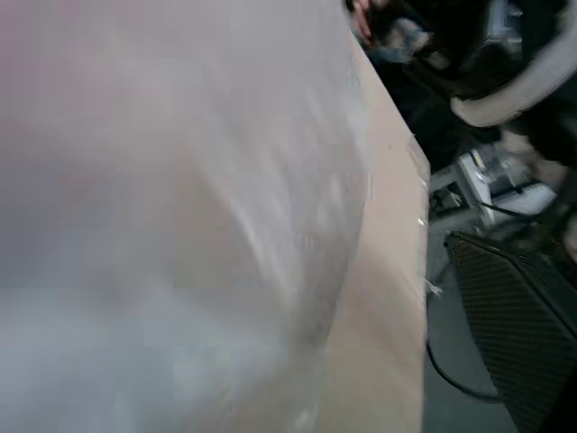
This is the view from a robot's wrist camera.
> Camera-to-surface at (507, 380) range? Round it. Spell it out.
Seven centimetres.
> What's the as-the-crow-flies distance from the surface at (16, 20) to the surface at (507, 380)? Round it. Spell it out.
Nineteen centimetres.
> Work out how far the surface at (461, 284) is from the camera's viewpoint. Round it. Spell it out.
Eight centimetres.
